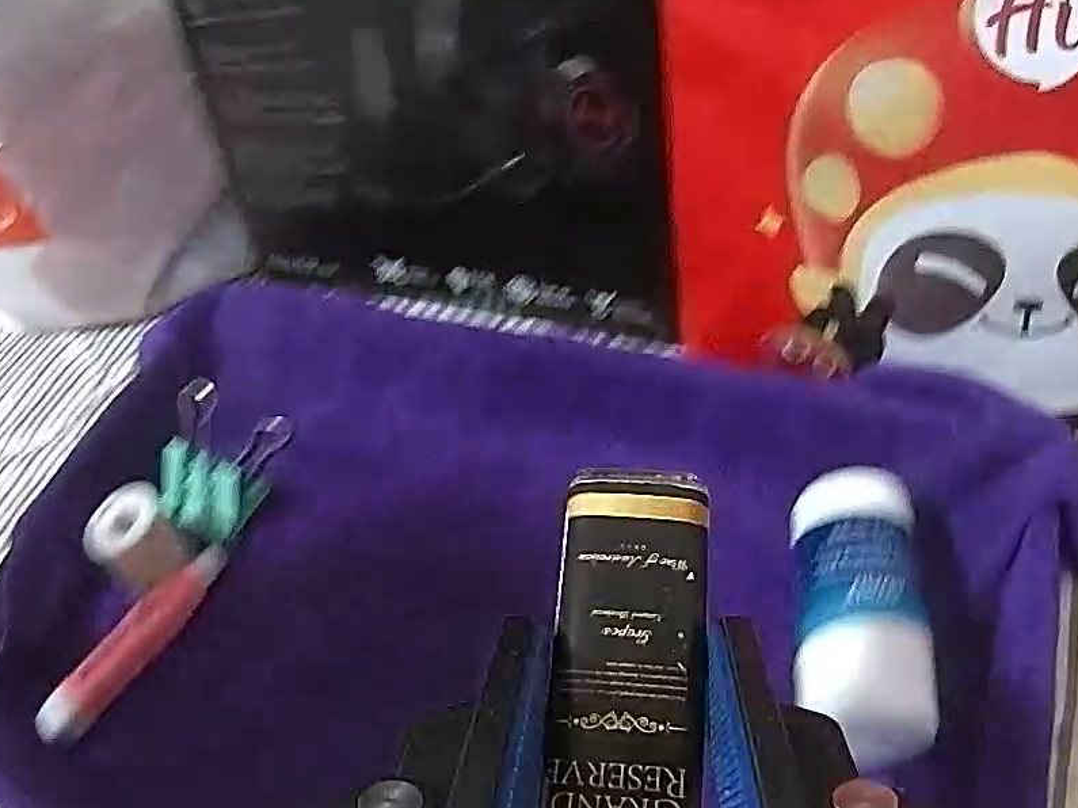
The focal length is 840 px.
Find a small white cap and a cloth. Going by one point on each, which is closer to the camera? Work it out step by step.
Small white cap: at (848, 490), depth ~ 22.9 cm
Cloth: at (403, 533), depth ~ 27.2 cm
Comparison: 22.9 < 27.2
Closer to the camera: small white cap
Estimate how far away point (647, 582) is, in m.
0.122
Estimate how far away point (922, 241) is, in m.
0.229
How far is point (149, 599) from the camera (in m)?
0.245
